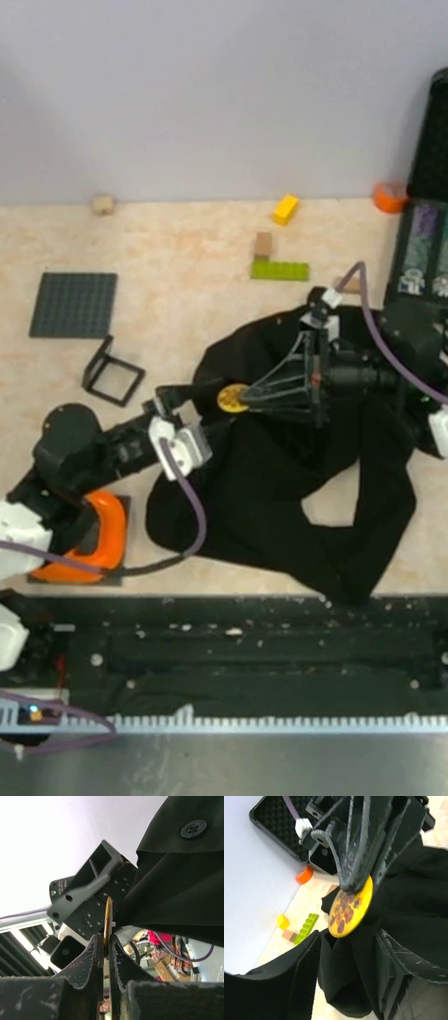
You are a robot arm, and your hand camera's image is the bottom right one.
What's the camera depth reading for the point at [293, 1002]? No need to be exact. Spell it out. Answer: Eight centimetres
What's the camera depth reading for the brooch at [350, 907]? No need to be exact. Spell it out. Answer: Twelve centimetres
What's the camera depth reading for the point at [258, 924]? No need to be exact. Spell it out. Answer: Sixty-three centimetres
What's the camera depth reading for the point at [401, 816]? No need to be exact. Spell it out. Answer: Thirteen centimetres
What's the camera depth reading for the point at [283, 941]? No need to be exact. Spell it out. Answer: Fifty-nine centimetres
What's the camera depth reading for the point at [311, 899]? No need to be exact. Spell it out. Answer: Sixty-two centimetres
